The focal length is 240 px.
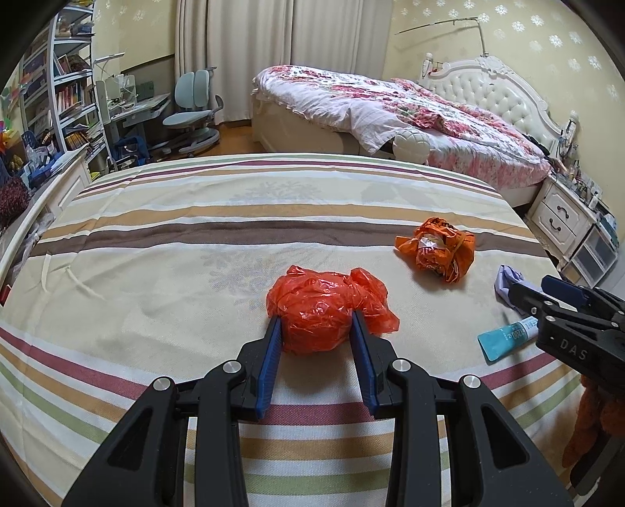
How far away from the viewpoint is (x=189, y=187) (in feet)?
0.801

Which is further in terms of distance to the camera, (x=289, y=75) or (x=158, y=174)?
(x=289, y=75)

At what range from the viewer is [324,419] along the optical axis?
105mm

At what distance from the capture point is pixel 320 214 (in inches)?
8.62

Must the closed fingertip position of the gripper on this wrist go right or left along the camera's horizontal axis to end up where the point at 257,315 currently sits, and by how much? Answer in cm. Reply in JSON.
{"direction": "left", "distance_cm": 3.6}

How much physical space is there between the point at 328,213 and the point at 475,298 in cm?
15.2

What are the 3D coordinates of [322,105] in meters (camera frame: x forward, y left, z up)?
(0.698, -0.022, 0.544)

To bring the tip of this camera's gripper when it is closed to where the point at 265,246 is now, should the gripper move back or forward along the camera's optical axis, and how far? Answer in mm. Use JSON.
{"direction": "forward", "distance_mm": 56}

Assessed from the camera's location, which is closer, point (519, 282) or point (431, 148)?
point (519, 282)

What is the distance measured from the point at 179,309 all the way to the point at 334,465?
13.5cm

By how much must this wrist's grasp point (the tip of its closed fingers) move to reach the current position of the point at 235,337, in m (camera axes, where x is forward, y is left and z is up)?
(0.003, 0.048, -0.011)

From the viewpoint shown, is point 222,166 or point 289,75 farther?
point 289,75

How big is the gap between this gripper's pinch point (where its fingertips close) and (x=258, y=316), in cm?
3.9

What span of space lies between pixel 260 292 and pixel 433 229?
13.4cm

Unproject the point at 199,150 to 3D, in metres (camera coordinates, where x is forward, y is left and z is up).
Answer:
(1.779, 1.036, 0.999)

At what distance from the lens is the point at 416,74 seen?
205.3 centimetres

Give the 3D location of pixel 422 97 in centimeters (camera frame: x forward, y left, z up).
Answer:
(153.3, -90.3, 140.6)

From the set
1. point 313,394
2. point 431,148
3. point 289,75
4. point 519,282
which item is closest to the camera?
point 313,394

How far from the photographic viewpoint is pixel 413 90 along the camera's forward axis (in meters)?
1.704

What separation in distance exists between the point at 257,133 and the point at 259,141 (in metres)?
0.085

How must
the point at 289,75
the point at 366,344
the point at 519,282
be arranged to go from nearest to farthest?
the point at 366,344
the point at 519,282
the point at 289,75

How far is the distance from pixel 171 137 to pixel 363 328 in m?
2.767

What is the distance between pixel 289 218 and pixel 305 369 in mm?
133

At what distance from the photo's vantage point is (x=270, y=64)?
1.851 meters

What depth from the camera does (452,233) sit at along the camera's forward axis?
0.161m

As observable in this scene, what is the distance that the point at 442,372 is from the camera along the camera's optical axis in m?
0.123

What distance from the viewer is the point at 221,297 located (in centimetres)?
15.2
